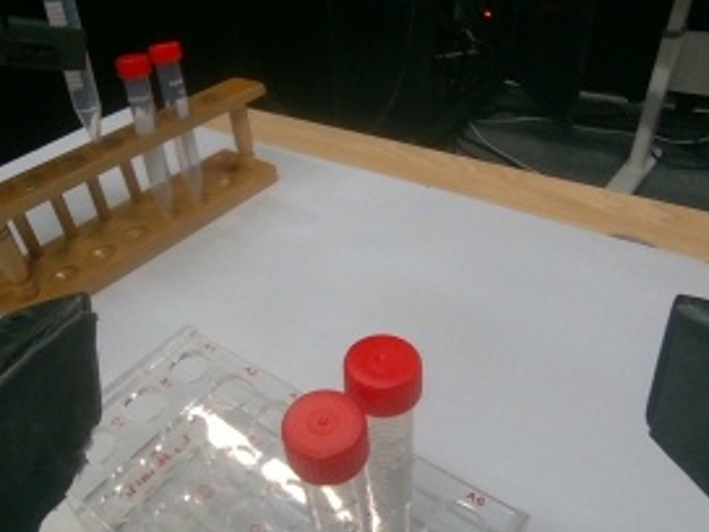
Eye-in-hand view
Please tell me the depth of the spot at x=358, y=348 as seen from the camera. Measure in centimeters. About 15.4 cm from the camera.
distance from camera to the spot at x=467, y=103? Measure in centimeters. 193.7 cm from the camera.
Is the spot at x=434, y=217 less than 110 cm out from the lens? Yep
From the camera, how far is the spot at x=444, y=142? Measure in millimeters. 1871 mm or so.
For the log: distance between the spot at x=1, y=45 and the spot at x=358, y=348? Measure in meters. ~0.268 m
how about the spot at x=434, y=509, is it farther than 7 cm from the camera Yep
